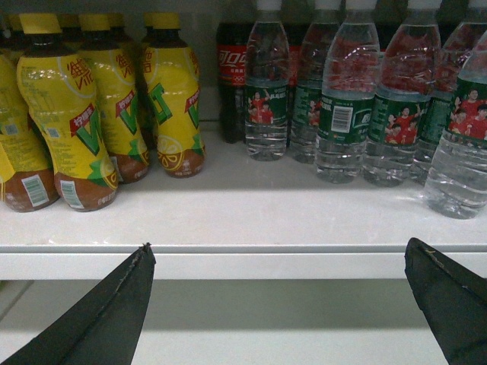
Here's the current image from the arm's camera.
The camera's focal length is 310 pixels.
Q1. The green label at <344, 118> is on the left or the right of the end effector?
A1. right

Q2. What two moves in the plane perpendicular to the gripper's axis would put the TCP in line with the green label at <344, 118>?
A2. 4.2 inches to the right, 1.7 inches down

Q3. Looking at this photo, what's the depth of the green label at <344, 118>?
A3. 14.5 inches

